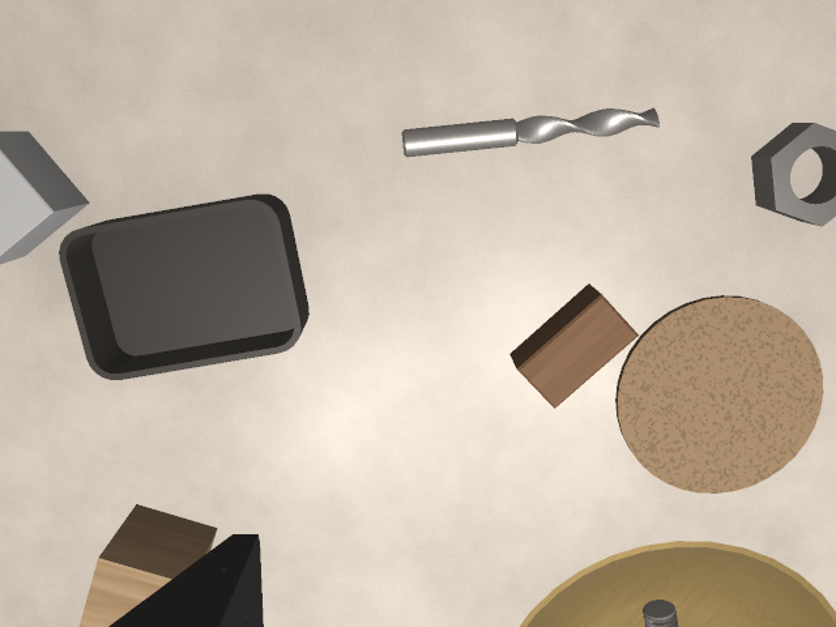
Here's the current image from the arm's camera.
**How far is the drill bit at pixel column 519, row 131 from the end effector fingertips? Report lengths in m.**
0.261

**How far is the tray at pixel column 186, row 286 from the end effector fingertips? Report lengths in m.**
0.289

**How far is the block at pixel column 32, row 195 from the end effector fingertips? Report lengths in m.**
0.287

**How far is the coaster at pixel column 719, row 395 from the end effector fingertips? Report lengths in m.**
0.290

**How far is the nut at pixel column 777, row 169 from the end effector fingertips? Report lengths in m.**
0.277

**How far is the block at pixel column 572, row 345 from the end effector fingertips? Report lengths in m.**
0.241

